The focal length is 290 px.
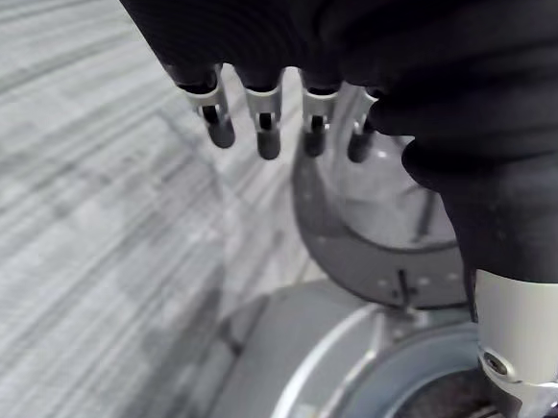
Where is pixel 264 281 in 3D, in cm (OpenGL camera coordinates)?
(-3.2, -16.3, -64.2)

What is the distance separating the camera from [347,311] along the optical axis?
399 mm

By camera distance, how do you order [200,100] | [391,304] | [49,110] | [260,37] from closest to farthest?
1. [260,37]
2. [200,100]
3. [391,304]
4. [49,110]

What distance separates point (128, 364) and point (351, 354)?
1.104ft

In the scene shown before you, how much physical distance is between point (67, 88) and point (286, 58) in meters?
0.600

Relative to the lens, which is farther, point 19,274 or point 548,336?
point 19,274

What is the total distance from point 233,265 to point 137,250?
0.187 meters

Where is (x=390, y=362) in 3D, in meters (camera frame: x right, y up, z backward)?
(0.130, -0.180, -0.323)

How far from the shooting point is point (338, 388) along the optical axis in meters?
0.339

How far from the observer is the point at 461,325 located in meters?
0.293

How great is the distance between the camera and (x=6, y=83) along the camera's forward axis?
0.466 meters

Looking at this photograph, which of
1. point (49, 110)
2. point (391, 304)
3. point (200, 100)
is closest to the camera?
point (200, 100)

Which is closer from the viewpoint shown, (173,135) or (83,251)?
(83,251)

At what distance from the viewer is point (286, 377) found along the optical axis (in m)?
0.397

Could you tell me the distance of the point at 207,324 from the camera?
53.2 centimetres

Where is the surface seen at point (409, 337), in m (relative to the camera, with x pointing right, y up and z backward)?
(0.153, -0.151, -0.323)

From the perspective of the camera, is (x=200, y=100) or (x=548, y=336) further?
(x=200, y=100)

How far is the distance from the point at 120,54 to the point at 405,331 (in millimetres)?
717

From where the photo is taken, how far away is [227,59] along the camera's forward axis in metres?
0.084

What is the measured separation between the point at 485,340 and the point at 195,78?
141 millimetres

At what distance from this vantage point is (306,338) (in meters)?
0.422

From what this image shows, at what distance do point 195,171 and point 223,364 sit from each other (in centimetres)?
38.7

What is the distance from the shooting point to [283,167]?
31.74 inches
